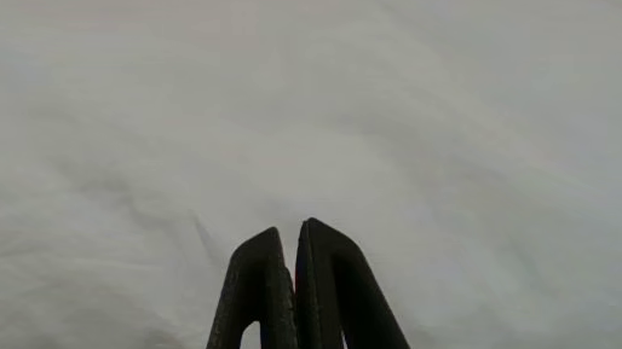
> Given 98 cm, is pixel (368, 19) nearer the camera than that? Yes or no?
Yes
> Can you tell how far pixel (81, 269) is from the camera? [centimeters] Leave out the unit.
34.1
> What distance is pixel (618, 93) from the camera at? [centimeters] Leave out the unit.
41.3
> Find the distance between pixel (594, 196) and the camera. [centimeters] Leave out the unit.
37.5
> Tell me how far into the scene pixel (306, 135) sits, measured from the camera. [centimeters] Leave out the unit.
37.6
> Using depth, how far is pixel (368, 19) from pixel (306, 135)? [centimeters] Leave out the unit.
8.9
> At what distance from the camera does pixel (401, 40) appear? [centimeters] Leave out the unit.
42.4
